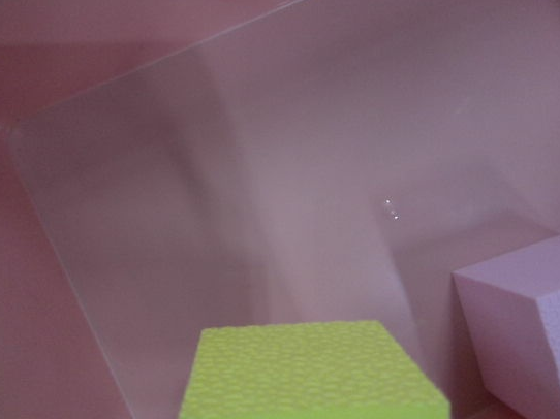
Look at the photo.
1. Is the spot at pixel (532, 392) nearer to the camera than the spot at pixel (259, 21), or the other way round?
the spot at pixel (532, 392)
2. Quick check: how far is the spot at pixel (481, 97) from the spot at pixel (52, 351)?
22.3 cm
3. What depth would a depth sensor at the camera report for the spot at pixel (259, 413)?
7.9 cm
4. Which is further into the scene, the spot at pixel (52, 351) or the spot at pixel (481, 97)?
the spot at pixel (481, 97)
5. Estimate the distance that separates the spot at pixel (259, 21) and the spot at pixel (532, 392).
20.0 cm
6. Depth of the spot at pixel (394, 206) from the viewer?
23.3 cm
7. What's the as-the-crow-flies distance from the spot at pixel (259, 413) to the spot at pixel (447, 381)?
18.5 cm
8. how about the spot at pixel (447, 381), is it farther than 30 cm from the camera
Write 1 for yes and 0 for no.
0
